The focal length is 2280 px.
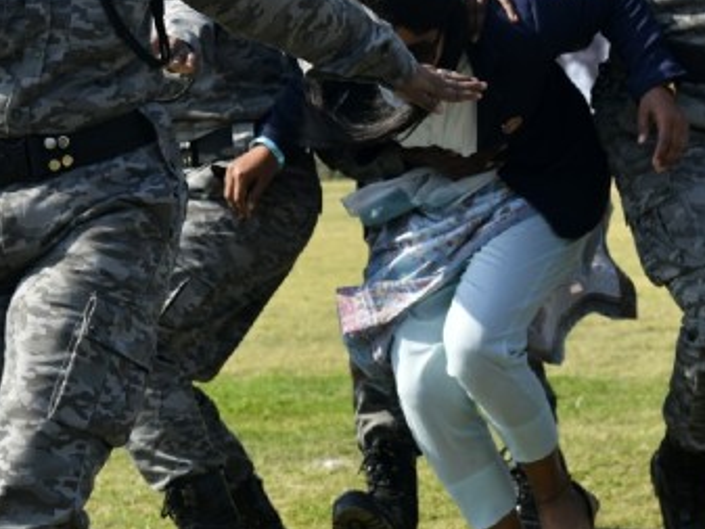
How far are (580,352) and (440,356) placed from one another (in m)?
6.30

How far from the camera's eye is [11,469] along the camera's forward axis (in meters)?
4.21

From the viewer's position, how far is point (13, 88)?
4.46 m

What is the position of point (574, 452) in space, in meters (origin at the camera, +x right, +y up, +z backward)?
(0.82, -0.70, -8.52)

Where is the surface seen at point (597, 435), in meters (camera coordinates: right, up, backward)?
(0.94, -0.66, -8.92)

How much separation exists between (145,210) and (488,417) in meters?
1.76

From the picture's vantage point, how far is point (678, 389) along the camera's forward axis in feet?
19.0

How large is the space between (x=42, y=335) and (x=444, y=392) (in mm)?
1580

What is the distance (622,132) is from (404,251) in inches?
24.9

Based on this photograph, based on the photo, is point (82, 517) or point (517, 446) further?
point (517, 446)

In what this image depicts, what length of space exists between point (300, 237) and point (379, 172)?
0.38 metres

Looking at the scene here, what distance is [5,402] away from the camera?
170 inches

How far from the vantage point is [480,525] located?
18.7 ft

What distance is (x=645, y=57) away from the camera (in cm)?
561

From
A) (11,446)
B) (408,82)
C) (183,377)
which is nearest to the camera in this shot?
(11,446)

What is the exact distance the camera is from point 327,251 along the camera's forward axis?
21.1 meters

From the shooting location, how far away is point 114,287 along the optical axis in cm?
443

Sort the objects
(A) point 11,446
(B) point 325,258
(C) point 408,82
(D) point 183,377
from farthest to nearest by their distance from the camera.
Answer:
(B) point 325,258 > (D) point 183,377 > (C) point 408,82 > (A) point 11,446

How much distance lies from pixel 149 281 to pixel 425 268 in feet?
4.61

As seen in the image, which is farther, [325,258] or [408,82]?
[325,258]

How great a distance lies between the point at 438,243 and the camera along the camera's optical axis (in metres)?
5.82

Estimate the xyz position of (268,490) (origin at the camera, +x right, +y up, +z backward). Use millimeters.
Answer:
(-293, -789, -7975)

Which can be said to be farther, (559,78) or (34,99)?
(559,78)
